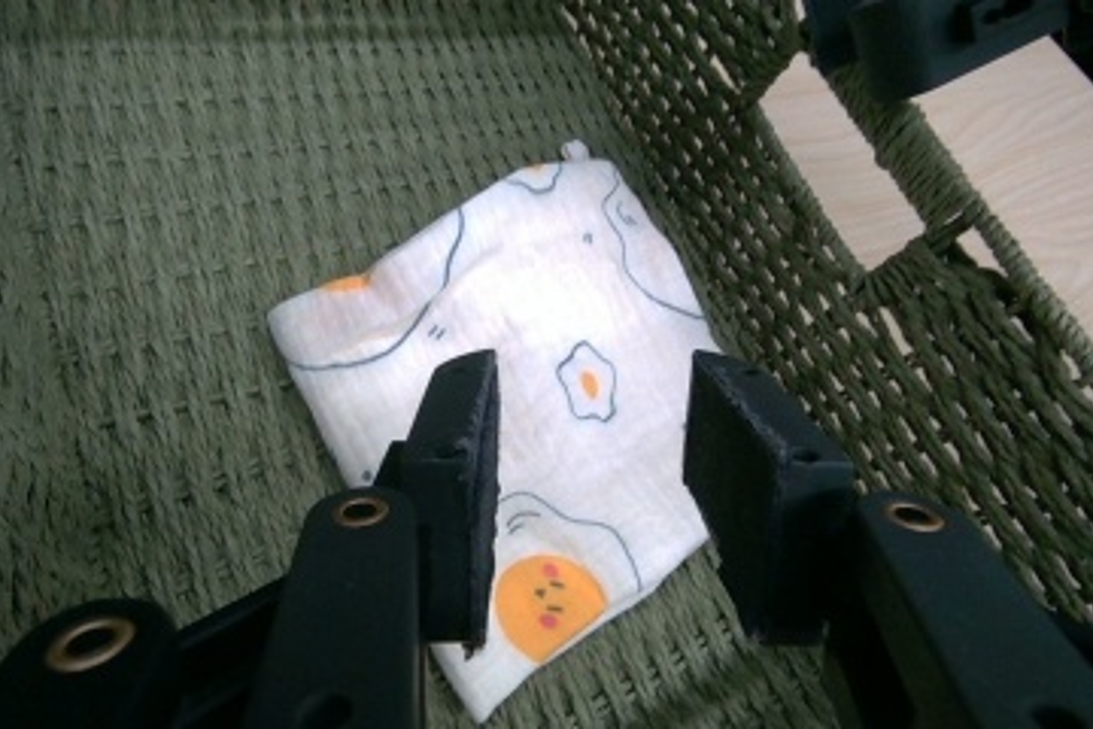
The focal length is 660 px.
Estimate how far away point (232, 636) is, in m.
0.064
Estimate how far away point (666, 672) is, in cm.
22.0
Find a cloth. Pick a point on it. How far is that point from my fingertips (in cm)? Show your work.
Where the fingertips would meet: pixel (597, 402), depth ≈ 11.2 cm
Cloth: pixel (538, 277), depth ≈ 23.7 cm
Forward = object depth − fingertip depth = 23.7 − 11.2 = 12.5 cm
Right of the fingertips ≈ -0.9 cm
Down from the fingertips ≈ -3.7 cm
Total distance = √(forward² + right² + down²) = √(12.5² + (-0.9)² + (-3.7)²) = 13.1 cm
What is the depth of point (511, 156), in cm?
29.6
